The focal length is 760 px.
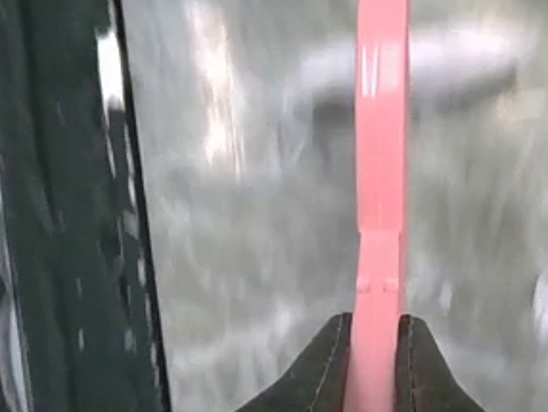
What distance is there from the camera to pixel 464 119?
1.129 ft

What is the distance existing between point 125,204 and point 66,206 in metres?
0.027

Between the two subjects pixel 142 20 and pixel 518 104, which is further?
pixel 142 20

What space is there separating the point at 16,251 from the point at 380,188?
0.270m

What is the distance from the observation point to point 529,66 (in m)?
0.340

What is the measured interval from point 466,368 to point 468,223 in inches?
2.68

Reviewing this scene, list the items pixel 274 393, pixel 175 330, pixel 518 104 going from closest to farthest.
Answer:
pixel 274 393 → pixel 518 104 → pixel 175 330

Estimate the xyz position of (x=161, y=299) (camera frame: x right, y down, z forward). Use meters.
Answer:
(-0.051, 0.044, 0.364)

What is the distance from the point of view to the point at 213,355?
359 millimetres

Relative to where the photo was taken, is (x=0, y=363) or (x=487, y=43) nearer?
(x=487, y=43)

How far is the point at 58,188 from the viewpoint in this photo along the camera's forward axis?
37.1cm

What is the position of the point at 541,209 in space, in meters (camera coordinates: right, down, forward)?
(0.124, 0.001, 0.336)

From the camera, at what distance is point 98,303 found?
1.203 ft

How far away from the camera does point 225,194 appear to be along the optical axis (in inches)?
14.22

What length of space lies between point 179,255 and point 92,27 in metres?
0.113

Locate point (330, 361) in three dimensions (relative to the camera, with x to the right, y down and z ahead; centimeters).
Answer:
(0.9, 2.5, 12.0)

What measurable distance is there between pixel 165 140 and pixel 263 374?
0.118 m

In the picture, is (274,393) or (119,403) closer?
(274,393)

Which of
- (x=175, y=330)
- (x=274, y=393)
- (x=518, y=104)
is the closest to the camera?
(x=274, y=393)

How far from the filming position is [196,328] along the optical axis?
361mm

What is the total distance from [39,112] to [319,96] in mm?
130

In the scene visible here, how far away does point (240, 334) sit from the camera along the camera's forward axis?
1.173ft

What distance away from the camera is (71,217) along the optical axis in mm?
370
